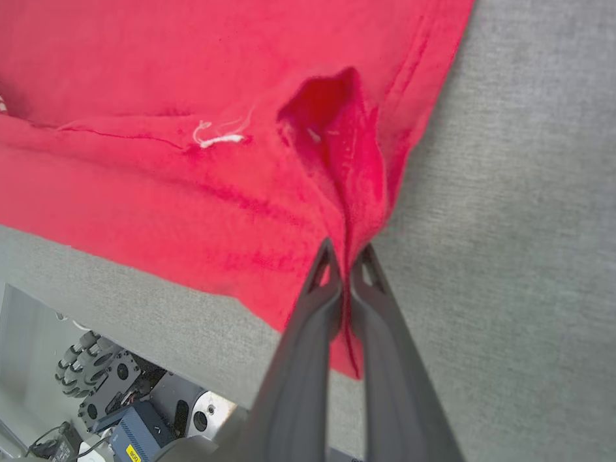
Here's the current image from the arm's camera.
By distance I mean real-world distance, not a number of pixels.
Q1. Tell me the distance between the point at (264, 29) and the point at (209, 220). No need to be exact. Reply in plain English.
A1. As the crow flies, the point at (264, 29) to the point at (209, 220) is 0.10 meters.

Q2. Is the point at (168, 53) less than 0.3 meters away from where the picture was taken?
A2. yes

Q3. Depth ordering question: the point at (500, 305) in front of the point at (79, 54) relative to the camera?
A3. yes

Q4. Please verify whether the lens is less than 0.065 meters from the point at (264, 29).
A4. no

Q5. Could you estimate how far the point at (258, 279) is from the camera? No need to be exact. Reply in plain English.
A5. Relative to the camera, the point at (258, 279) sits at a depth of 0.17 meters.

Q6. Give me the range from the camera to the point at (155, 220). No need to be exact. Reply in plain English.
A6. In camera coordinates, the point at (155, 220) has a depth of 0.19 meters.

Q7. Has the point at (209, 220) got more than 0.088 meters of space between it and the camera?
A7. yes

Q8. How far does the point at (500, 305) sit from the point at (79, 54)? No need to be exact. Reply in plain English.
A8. The point at (79, 54) and the point at (500, 305) are 0.29 meters apart.

